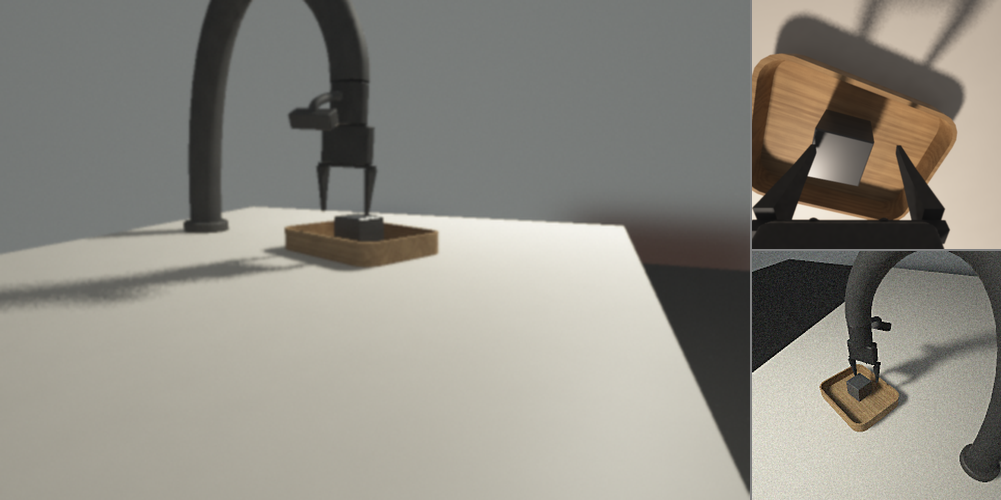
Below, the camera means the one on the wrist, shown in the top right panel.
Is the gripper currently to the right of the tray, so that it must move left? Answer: yes
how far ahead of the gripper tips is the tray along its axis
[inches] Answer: 2.4 inches
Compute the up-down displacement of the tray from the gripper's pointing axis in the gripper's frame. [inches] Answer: up by 0.4 inches
